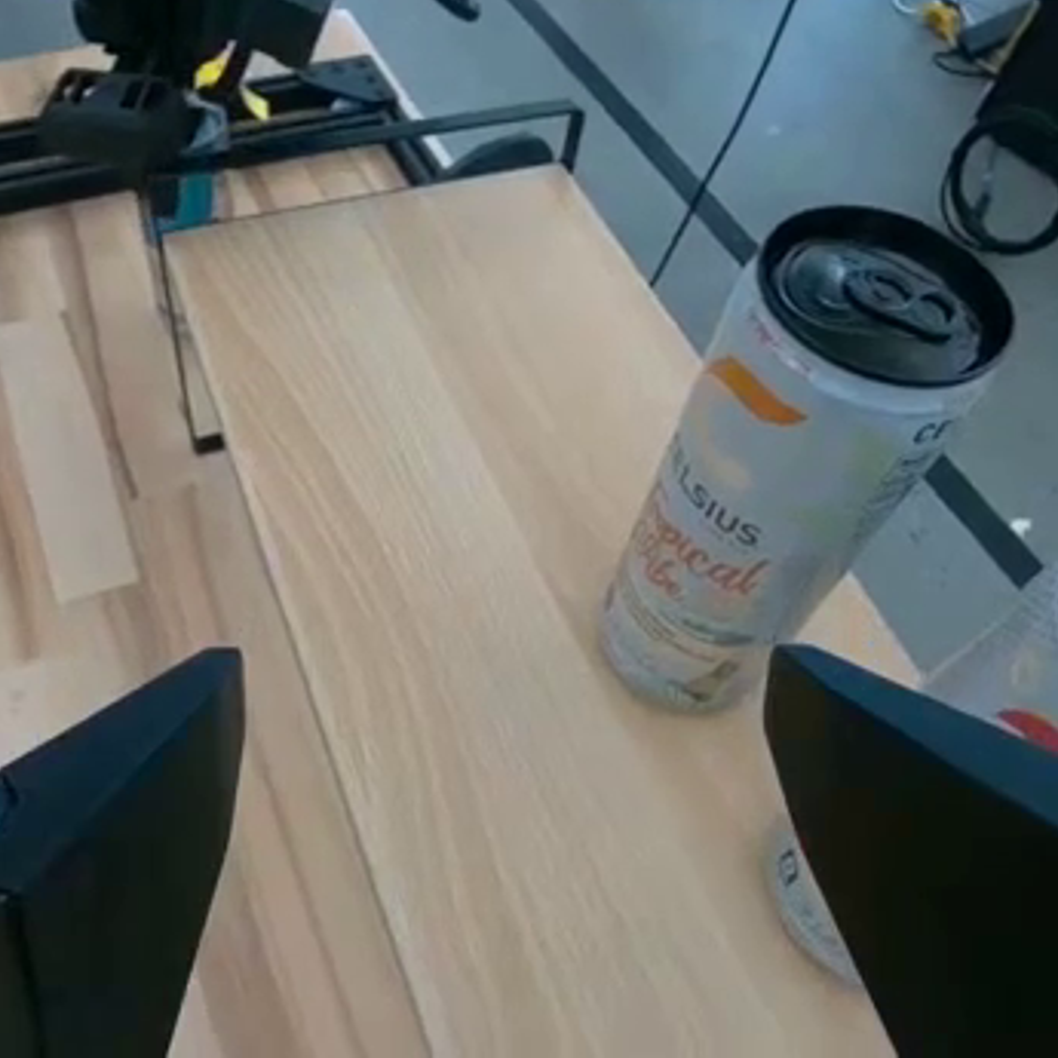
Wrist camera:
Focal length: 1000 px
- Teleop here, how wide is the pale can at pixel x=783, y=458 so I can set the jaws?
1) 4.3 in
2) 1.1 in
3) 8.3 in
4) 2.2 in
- 4
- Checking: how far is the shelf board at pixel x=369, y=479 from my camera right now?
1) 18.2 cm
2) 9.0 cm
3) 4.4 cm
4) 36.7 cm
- 4
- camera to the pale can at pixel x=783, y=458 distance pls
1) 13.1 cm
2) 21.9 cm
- 2
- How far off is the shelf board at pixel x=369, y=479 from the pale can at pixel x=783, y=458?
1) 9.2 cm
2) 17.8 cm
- 2
